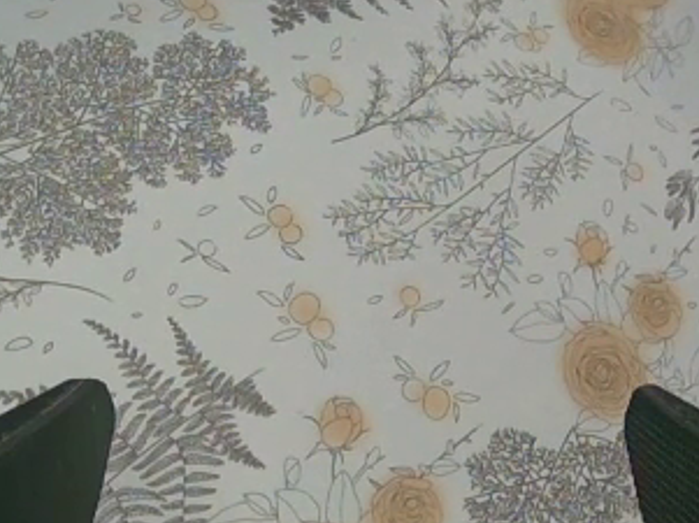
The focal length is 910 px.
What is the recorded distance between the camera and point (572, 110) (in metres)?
0.41

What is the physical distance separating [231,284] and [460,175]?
11.0 centimetres

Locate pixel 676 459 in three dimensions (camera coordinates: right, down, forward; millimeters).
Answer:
(44, 27, 121)

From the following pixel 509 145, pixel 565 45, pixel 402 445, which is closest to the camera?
pixel 402 445

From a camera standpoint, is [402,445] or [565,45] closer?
[402,445]

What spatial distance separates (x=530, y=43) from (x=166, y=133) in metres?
0.17

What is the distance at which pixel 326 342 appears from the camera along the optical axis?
33.4cm

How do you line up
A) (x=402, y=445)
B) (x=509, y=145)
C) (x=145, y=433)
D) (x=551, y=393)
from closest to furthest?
(x=145, y=433)
(x=402, y=445)
(x=551, y=393)
(x=509, y=145)

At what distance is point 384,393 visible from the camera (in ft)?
1.10

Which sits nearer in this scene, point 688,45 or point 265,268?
point 265,268

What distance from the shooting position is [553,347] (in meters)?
0.36

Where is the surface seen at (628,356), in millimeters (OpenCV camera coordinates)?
(116, 40, 376)

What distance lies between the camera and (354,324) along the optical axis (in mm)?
340

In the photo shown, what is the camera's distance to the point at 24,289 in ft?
1.00

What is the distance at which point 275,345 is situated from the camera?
32.7 centimetres

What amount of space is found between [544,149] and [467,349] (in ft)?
0.33

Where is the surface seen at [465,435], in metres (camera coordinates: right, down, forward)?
(0.044, 0.065, 0.339)

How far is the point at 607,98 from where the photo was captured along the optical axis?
41.9cm

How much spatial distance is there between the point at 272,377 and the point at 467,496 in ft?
0.28

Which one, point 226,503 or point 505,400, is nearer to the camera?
point 226,503

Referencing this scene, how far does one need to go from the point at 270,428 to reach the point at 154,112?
0.12 meters

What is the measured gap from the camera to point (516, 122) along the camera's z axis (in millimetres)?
397

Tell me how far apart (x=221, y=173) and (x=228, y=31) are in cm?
6.2
